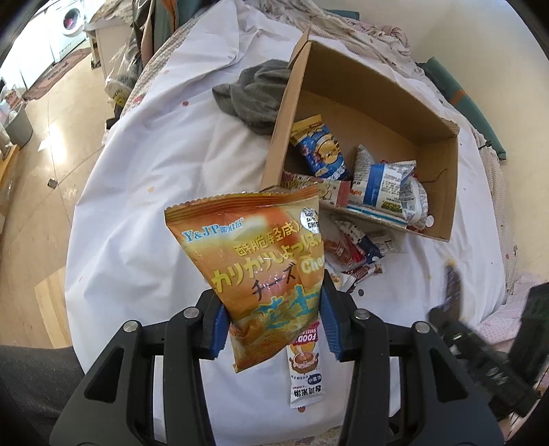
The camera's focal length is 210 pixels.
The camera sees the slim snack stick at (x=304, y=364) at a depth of 18.9 centimeters.
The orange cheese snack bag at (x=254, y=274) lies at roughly 8.8 centimeters from the camera.
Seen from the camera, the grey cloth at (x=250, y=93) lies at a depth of 28.6 centimeters.
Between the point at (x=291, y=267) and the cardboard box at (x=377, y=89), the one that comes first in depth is the point at (x=291, y=267).
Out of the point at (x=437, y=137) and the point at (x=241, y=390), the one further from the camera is the point at (x=437, y=137).
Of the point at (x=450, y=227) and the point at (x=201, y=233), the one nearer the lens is the point at (x=201, y=233).
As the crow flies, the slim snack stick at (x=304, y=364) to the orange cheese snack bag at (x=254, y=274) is 17.2 centimeters.
